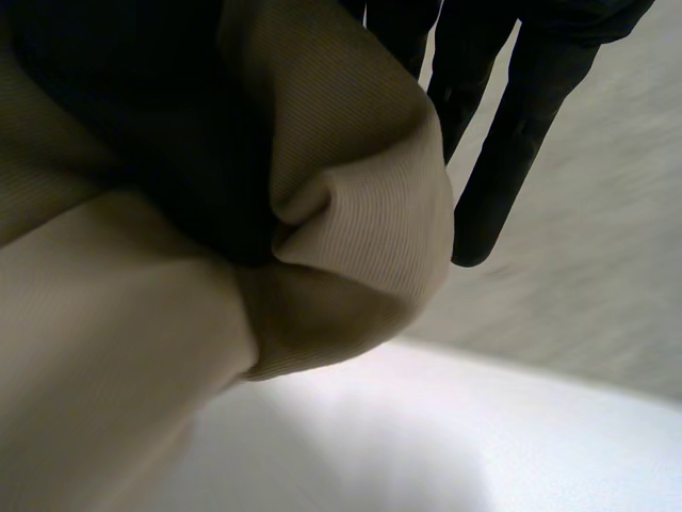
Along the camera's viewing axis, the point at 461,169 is 50.1 centimetres out.
